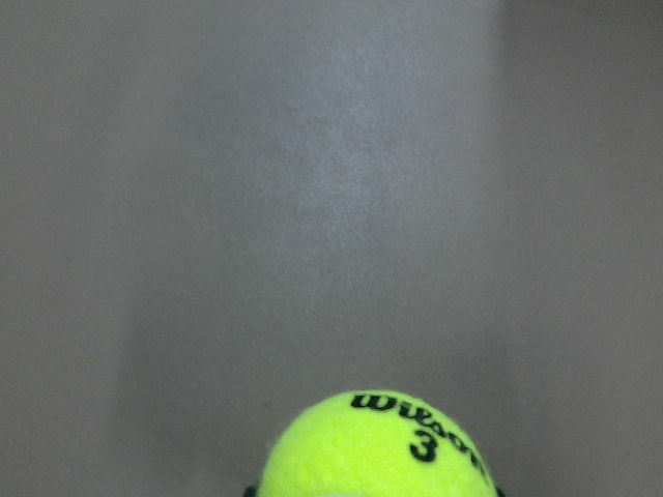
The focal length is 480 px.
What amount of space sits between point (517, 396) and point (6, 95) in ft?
0.904

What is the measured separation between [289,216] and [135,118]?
91mm

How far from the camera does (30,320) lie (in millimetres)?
200

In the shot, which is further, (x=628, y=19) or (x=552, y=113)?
(x=628, y=19)

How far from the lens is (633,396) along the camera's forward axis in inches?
8.16

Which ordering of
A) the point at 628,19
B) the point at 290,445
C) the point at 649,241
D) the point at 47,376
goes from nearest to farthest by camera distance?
1. the point at 290,445
2. the point at 47,376
3. the point at 649,241
4. the point at 628,19

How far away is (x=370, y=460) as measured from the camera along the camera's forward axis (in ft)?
0.395

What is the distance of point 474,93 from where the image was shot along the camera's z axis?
252mm

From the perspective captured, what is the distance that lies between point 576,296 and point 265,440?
152 mm

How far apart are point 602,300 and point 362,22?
188mm

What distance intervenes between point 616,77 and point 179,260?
0.821ft

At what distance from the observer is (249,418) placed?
0.636 ft

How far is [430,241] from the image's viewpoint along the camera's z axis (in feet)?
0.734

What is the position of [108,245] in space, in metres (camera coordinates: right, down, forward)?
(-0.099, 0.000, 0.212)

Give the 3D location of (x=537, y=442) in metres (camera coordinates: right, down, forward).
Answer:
(0.085, 0.081, 0.198)

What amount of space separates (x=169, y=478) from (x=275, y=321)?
7.3 cm

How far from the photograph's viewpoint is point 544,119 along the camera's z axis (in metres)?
0.250

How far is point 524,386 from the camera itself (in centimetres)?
20.5

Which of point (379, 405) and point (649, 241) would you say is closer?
point (379, 405)

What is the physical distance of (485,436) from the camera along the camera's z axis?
0.647ft

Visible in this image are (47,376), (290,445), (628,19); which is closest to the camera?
(290,445)

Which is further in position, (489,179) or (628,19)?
(628,19)

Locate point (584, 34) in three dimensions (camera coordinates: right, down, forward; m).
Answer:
(0.143, -0.120, 0.270)
